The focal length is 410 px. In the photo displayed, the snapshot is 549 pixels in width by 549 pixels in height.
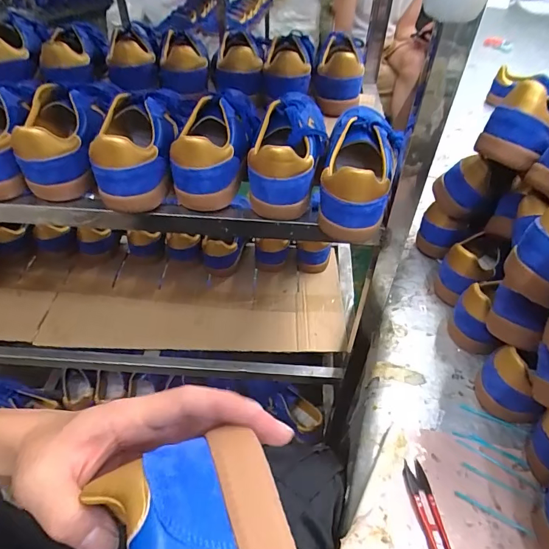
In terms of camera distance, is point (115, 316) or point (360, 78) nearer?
point (360, 78)

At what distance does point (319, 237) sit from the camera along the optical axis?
51.3 cm

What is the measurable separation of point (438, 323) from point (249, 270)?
0.45m

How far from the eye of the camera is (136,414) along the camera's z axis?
0.24 m

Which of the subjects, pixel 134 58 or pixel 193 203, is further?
pixel 134 58

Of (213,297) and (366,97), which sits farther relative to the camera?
(213,297)

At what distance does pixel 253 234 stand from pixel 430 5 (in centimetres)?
30.0

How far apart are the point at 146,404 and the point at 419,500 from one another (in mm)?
319

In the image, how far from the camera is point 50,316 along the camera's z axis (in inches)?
33.12

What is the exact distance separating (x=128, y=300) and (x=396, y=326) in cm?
57.1

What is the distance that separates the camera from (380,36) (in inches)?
27.87

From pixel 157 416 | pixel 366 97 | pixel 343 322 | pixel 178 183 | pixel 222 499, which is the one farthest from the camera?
pixel 343 322

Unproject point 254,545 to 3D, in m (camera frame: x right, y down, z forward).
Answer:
(-0.009, 0.120, 0.182)

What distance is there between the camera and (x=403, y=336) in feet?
1.85

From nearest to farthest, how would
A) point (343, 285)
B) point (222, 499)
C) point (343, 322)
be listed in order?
1. point (222, 499)
2. point (343, 322)
3. point (343, 285)

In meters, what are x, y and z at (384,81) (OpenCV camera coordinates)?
(0.447, -0.780, 1.613)

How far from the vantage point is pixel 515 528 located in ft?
1.30

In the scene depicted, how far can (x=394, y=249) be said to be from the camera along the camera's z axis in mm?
510

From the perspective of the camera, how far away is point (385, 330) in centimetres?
57.7

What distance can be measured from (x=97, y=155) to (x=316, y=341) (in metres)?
0.52

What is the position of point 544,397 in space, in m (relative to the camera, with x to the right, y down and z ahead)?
(0.268, 0.122, 0.396)

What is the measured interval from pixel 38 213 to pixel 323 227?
35.8cm

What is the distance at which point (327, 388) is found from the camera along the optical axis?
1.15m
